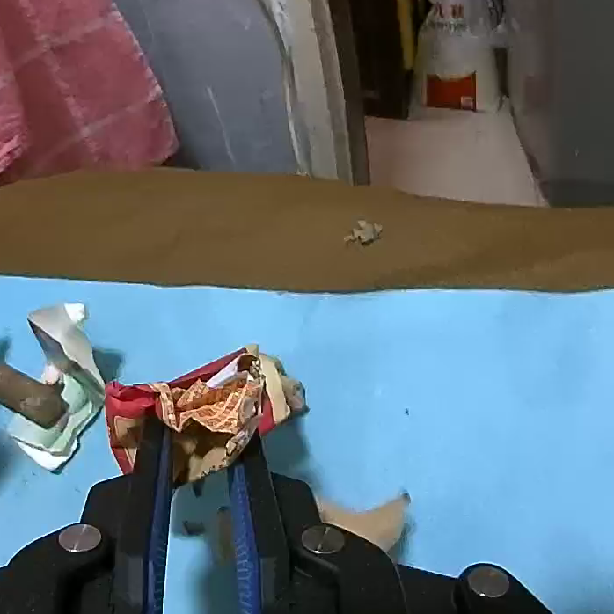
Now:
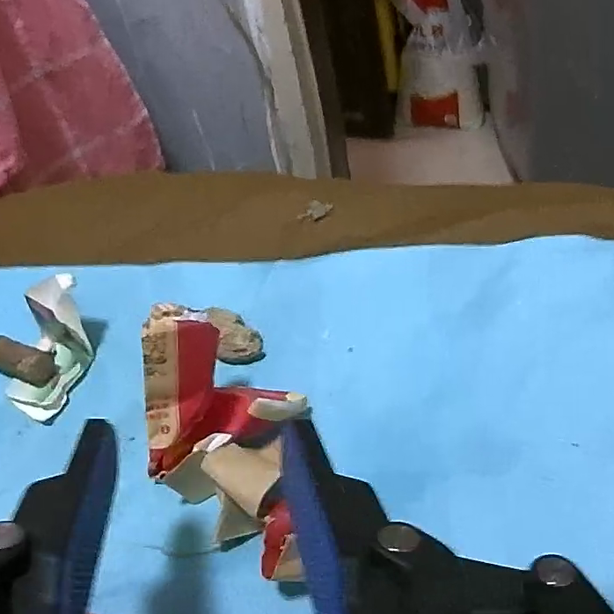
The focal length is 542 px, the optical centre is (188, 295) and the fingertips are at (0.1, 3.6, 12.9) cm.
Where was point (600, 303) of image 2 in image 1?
out of view
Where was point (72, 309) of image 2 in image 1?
[83, 343]
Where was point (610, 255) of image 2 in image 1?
out of view
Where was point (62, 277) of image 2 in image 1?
[72, 307]
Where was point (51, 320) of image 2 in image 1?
[59, 353]
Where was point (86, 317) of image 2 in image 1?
[99, 349]
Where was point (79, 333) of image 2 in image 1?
[91, 370]
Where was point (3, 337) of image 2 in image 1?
[4, 366]
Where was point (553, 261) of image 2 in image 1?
out of view
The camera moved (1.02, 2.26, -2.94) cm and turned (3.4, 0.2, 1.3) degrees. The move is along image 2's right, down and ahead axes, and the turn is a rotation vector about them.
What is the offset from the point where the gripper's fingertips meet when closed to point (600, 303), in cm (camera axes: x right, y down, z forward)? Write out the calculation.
In image 1: out of view, so can't triangulate
Depth by eye ≈ 12.8 cm
Right of the camera ≈ 12.4 cm
Down from the camera ≈ 0.2 cm
From the fingertips = (right, down, depth) − fingertips = (12.4, 0.2, 12.8) − (0.1, 3.6, 12.9) = (12.3, -3.4, -0.1) cm
Between the fingers? no
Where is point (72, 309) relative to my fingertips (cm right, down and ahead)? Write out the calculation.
In image 1: (83, 343)
Lens distortion: small
With the camera's turn undone = (83, 343) rotated by (-3.4, -0.2, -1.3) degrees = (82, 378)
Shift in y = 378 − 309 = 69 px
Pixels from centre = 378 − 295 = 83 px
Depth = (focal length × move down − pixels from centre × move ahead) ÷ shift = (542 × 2.26 − 83 × (-2.94)) ÷ 69 = (1224.92 − (-244.02)) ÷ 69 = 1468.94 ÷ 69 = 21.3 cm
Right of the camera = (x − centre x) × depth ÷ focal length = (72 − 188) × 21.3 ÷ 542 = -4.6 cm
Down from the camera = (y − centre y) × depth ÷ focal length = (309 − 295) × 21.3 ÷ 542 = 0.6 cm
From the fingertips = (right, down, depth) − fingertips = (-4.6, 0.6, 21.3) − (0.1, 3.6, 12.9) = (-4.7, -3.0, 8.4) cm
Between the fingers? no
